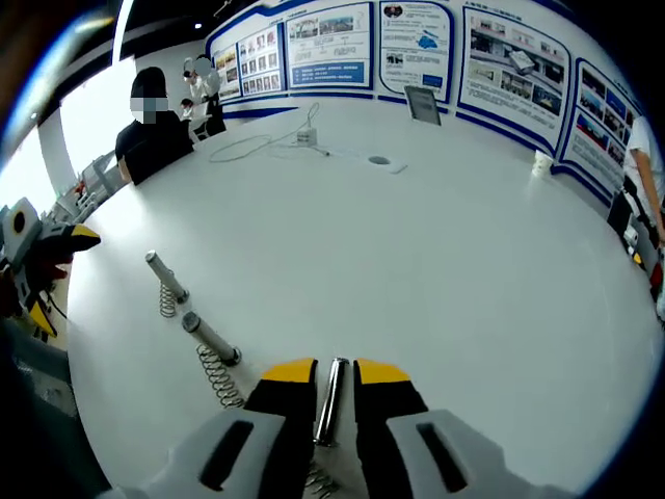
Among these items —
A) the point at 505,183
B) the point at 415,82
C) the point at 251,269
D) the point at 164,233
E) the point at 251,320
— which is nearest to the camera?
the point at 251,320

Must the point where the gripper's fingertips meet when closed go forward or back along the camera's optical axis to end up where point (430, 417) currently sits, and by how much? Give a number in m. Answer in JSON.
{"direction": "back", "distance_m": 0.075}

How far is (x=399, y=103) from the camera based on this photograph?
63.79 inches

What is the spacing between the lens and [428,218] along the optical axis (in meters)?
0.243

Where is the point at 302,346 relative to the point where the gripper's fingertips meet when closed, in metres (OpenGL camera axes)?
(-0.027, -0.001, -0.017)

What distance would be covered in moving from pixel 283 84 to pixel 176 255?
3.005 metres

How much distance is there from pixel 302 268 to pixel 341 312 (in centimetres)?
5.5

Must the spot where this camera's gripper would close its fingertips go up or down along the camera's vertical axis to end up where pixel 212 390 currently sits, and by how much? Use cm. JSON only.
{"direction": "down", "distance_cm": 3.2}

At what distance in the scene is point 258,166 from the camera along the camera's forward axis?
362mm

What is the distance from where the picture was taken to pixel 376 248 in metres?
0.208

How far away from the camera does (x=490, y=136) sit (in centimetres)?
128.9

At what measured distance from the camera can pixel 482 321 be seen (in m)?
0.148

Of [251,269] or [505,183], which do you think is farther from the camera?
[505,183]

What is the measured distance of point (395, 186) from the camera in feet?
0.975

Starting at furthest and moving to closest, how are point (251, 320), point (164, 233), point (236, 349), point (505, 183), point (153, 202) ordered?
point (505, 183) → point (153, 202) → point (164, 233) → point (251, 320) → point (236, 349)

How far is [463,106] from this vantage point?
127.2 centimetres

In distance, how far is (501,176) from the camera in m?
0.370

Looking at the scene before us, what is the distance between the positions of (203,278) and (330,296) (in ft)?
0.415

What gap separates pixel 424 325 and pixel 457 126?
2001mm

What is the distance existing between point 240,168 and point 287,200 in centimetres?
17.5

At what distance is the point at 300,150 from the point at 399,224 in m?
0.294

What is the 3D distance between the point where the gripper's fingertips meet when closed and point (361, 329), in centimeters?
3.1

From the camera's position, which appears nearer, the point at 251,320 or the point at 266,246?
the point at 251,320

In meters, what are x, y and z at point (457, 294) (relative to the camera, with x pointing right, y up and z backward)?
(0.106, -0.033, -0.168)

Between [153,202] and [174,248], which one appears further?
[153,202]

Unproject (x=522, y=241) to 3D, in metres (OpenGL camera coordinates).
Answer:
(0.252, 0.021, -0.217)

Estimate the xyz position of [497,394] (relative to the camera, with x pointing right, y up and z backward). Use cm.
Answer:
(11.8, -10.1, -10.4)
